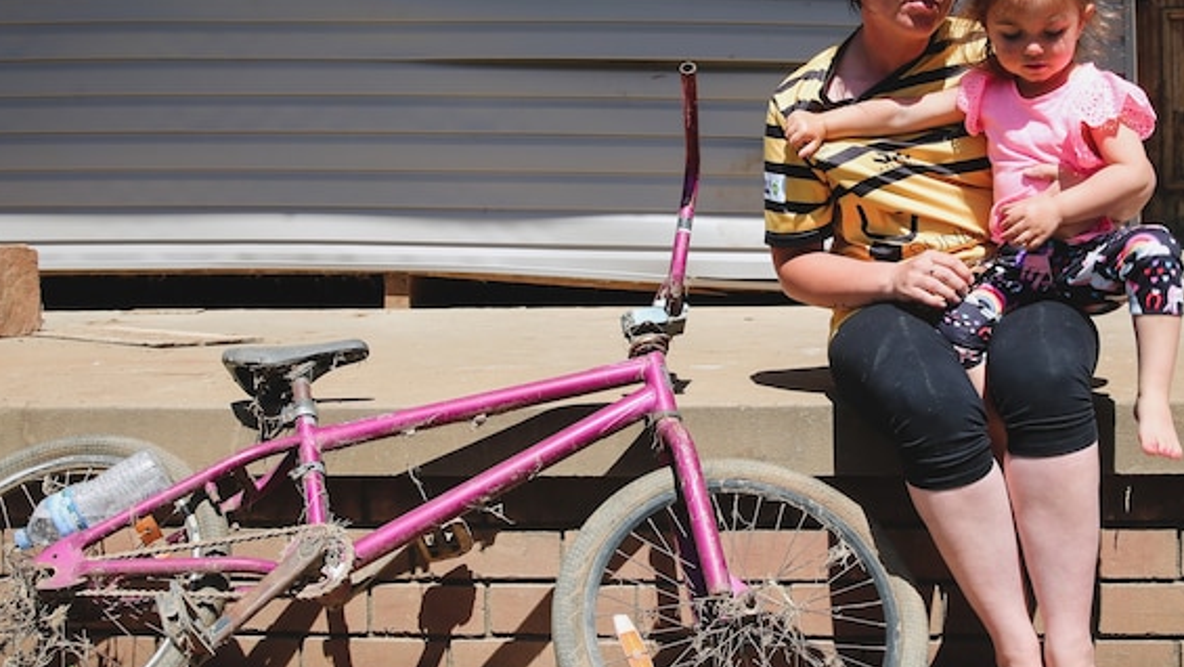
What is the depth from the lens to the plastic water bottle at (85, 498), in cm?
264.3
